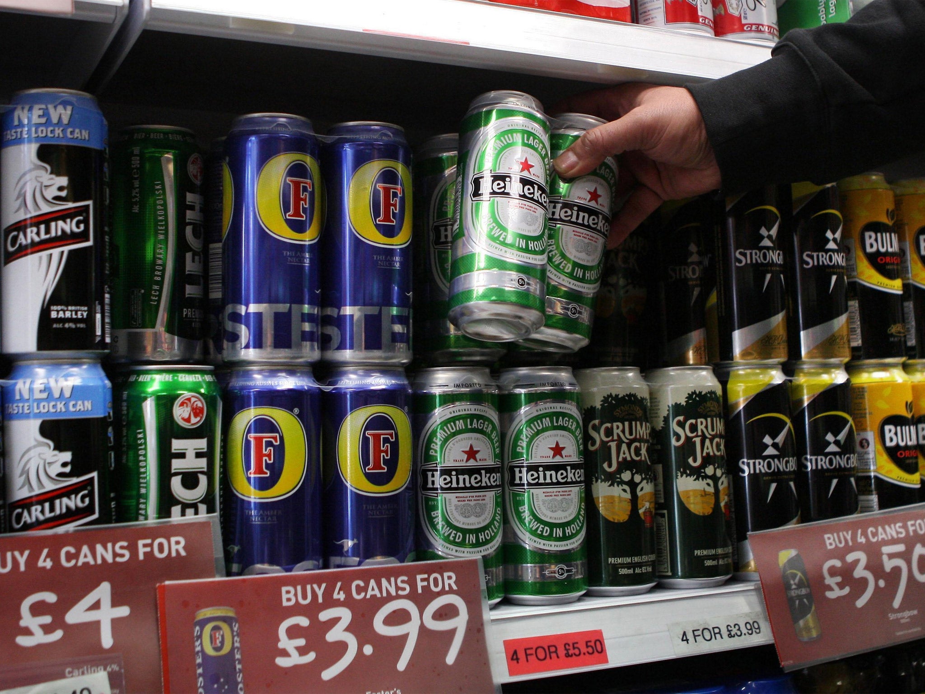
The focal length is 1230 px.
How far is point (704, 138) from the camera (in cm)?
91.1
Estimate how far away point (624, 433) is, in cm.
89.7
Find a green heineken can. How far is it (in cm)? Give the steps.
Location: (502, 219)
Edges: (494, 339), (507, 91)
Size in the image = √((507 − 494)² + (339 − 91)²) = 248 px
Actual size ≈ 16.6 cm
Distance from the camera = focal length × actual size / size in the image = 1230 × 16.6 / 248 = 82.3 cm
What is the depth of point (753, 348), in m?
0.953
